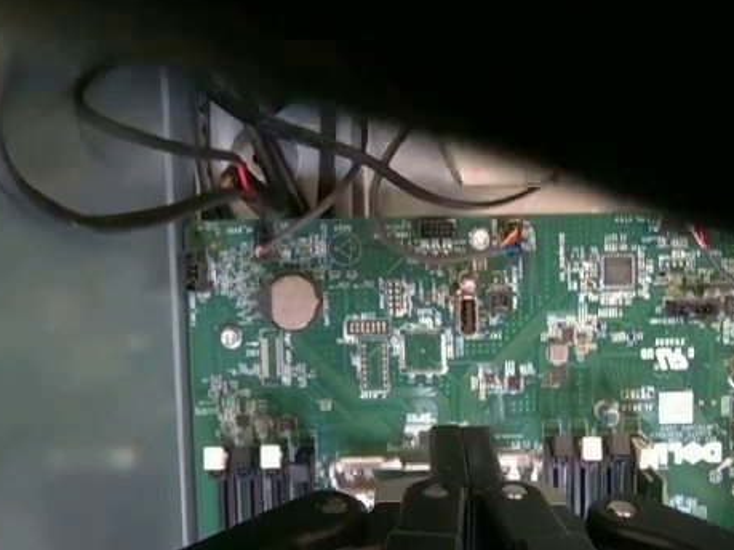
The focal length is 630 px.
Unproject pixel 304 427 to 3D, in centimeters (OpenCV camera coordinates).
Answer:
(-2.4, 5.9, 24.7)

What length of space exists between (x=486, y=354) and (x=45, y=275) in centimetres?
15.1

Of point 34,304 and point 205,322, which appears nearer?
point 34,304

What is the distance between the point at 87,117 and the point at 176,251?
0.231ft

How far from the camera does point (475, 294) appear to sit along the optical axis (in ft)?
0.743

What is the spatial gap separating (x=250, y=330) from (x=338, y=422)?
49 millimetres

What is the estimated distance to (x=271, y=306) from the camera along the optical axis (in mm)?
238

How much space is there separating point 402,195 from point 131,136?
3.89 inches

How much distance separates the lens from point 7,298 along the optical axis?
146mm

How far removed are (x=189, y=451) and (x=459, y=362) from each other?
0.110m

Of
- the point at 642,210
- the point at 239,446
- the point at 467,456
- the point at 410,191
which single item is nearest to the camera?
the point at 467,456

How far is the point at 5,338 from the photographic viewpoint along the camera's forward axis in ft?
0.476

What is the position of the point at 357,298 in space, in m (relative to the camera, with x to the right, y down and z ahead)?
(-0.003, 0.009, 0.241)

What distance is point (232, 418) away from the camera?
24.9cm

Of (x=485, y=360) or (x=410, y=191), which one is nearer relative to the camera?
(x=410, y=191)

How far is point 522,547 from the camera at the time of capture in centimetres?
8.8

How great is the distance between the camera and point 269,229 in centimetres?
24.0

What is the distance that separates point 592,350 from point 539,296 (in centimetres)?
2.9

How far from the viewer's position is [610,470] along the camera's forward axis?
0.769 ft

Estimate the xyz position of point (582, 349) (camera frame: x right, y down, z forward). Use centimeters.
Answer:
(8.2, 2.8, 23.5)

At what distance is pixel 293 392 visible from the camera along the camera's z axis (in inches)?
9.69

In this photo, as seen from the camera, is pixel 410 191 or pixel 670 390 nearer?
pixel 410 191

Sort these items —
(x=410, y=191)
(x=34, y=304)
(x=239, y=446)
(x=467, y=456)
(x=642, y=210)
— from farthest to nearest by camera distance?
(x=239, y=446), (x=642, y=210), (x=410, y=191), (x=34, y=304), (x=467, y=456)
